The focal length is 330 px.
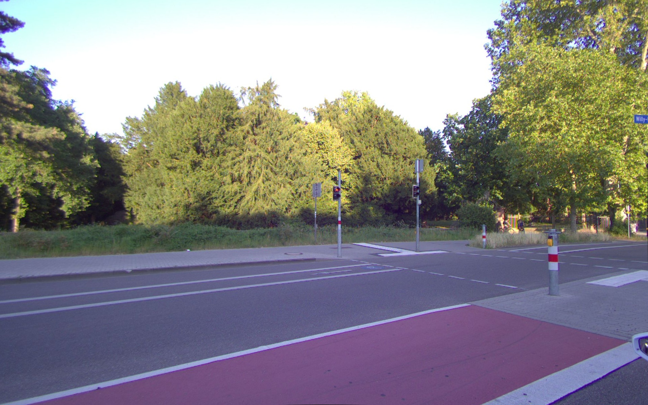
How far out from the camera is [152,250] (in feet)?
45.9

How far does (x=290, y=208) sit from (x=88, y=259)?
22411mm

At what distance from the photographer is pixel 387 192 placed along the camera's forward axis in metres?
37.4

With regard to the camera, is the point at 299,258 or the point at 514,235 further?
the point at 514,235

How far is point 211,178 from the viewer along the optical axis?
34.2m

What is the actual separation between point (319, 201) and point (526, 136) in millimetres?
18752

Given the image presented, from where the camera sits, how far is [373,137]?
42142 millimetres

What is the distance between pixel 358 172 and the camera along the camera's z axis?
3948 centimetres

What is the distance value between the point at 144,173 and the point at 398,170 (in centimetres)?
3017

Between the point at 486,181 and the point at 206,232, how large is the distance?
41.2m

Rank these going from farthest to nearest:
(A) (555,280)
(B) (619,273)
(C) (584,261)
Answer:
(C) (584,261), (B) (619,273), (A) (555,280)

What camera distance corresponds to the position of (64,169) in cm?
3643

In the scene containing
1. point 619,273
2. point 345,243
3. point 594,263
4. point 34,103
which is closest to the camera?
point 619,273

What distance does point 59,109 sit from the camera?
35.6 metres

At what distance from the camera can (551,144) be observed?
2323cm

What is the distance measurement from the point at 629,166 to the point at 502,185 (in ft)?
77.4

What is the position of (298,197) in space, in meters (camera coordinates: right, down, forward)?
(-2.93, -0.71, 35.21)

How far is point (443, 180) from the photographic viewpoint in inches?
1967

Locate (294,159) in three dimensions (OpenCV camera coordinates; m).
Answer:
(-3.37, -4.53, 34.44)

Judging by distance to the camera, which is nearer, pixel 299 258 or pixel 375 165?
pixel 299 258

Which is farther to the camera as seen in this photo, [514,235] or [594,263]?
[514,235]

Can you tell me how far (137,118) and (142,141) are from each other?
3.80 m

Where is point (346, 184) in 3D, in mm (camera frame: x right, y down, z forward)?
(2390, -2443, 40572)
